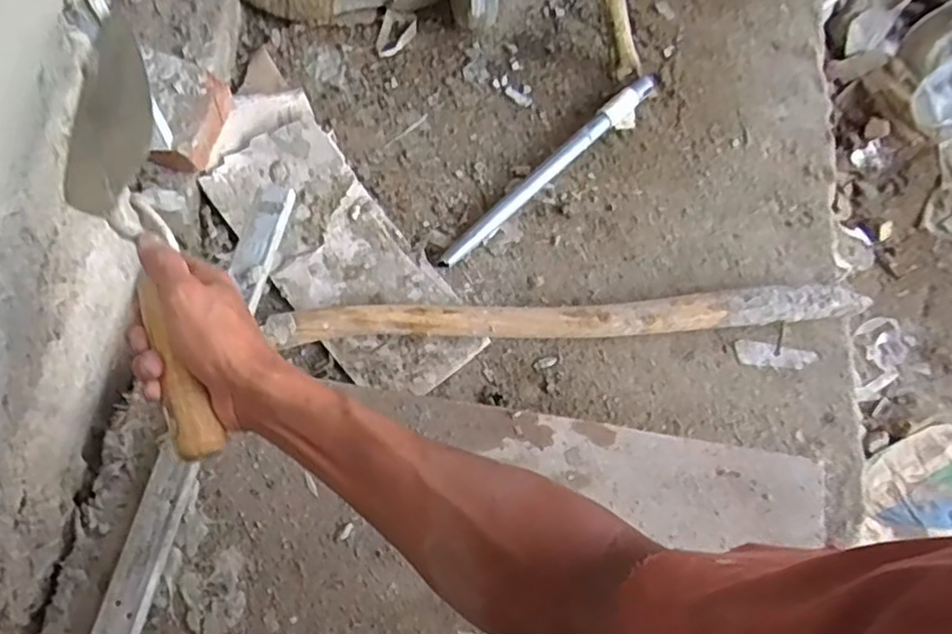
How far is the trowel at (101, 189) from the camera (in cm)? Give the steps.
Endpoints: (103, 19), (198, 461)
Physical size ≈ 30.5 cm
Apparent size = sqrt((198 - 103)^2 + (461 - 19)^2) = 452 px
Focal length ≈ 690 px
Distance from the camera = focal length * physical size / apparent size = 690 * 30.5 / 452 = 46.6 cm
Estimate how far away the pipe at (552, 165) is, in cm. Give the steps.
Endpoints: (445, 268), (654, 79)
Physical size ≈ 32.8 cm
Apparent size = sqrt((654 - 445)^2 + (268 - 79)^2) = 282 px
Distance from the camera = focal length * physical size / apparent size = 690 * 32.8 / 282 = 80.3 cm
